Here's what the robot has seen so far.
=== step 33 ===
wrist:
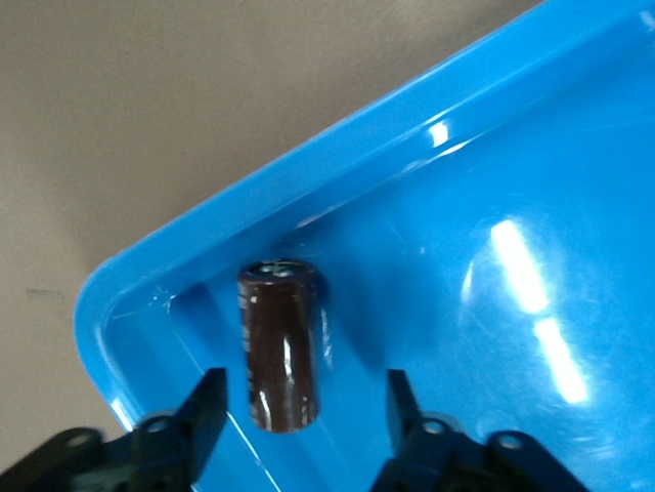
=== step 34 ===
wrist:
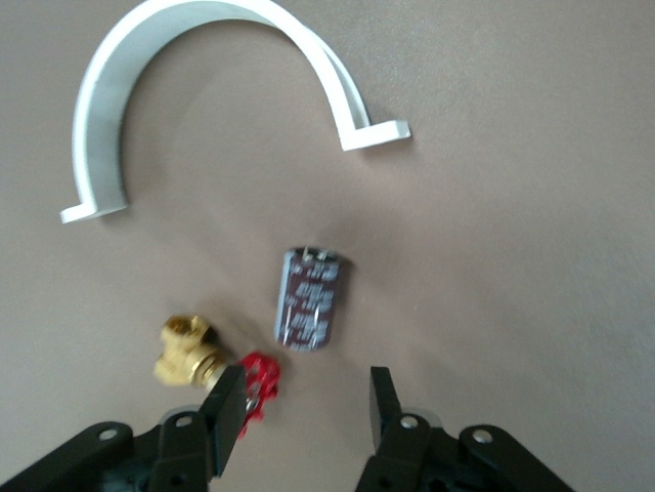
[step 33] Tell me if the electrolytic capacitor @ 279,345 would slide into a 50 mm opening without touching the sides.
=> Yes
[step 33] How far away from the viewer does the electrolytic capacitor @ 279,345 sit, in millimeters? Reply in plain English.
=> The depth is 138 mm.
